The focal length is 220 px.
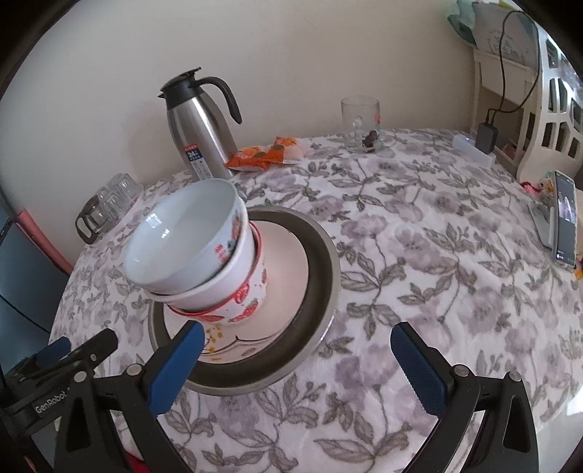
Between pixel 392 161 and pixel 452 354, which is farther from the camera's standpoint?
pixel 392 161

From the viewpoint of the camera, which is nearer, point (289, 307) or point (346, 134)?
point (289, 307)

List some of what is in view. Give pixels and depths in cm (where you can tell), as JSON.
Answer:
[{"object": "glass mug", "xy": [360, 123]}, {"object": "metal plate", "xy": [321, 262], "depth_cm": 21.7}, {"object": "phone", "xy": [564, 218]}]

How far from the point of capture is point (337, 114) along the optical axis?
49.7cm

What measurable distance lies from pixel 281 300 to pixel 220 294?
68 mm

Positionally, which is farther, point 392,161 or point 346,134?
point 346,134

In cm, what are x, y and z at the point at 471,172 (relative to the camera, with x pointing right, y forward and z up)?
(36.8, 33.6, 17.7)

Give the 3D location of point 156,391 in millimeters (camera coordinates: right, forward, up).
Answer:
(-49, 57, -48)

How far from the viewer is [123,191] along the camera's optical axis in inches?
20.14

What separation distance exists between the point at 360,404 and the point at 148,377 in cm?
19.7

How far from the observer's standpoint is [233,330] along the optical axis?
21.9 centimetres

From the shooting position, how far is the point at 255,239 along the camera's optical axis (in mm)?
195

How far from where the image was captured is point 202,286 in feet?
0.476

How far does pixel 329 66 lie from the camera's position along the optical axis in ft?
1.301

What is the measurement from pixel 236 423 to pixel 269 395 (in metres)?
0.053

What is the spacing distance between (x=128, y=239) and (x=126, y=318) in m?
0.242

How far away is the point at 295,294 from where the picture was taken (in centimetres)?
20.4

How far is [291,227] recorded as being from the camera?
0.848 ft
